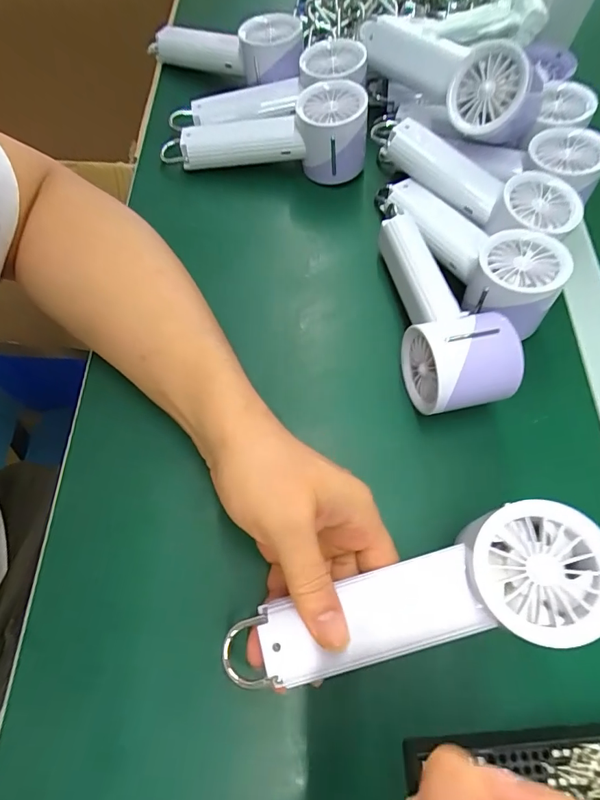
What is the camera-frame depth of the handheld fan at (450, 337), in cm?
32.7
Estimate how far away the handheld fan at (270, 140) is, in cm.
39.5
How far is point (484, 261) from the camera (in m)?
0.334
